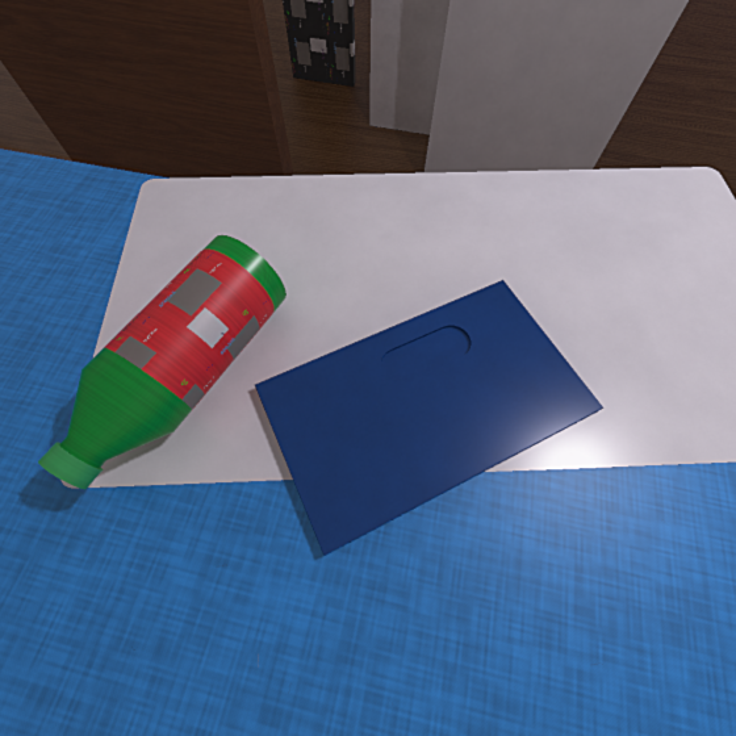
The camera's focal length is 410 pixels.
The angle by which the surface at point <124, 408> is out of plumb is 45 deg.
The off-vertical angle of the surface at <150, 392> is 46 deg.
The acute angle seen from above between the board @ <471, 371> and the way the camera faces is 63 deg.
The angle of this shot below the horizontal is 64 deg.
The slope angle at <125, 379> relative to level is 18 deg.
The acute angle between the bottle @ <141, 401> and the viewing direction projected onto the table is 30 deg.
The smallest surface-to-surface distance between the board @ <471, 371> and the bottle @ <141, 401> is 2 centimeters.
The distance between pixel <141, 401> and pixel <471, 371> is 22 centimeters.
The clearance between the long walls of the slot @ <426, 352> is 3 centimeters.
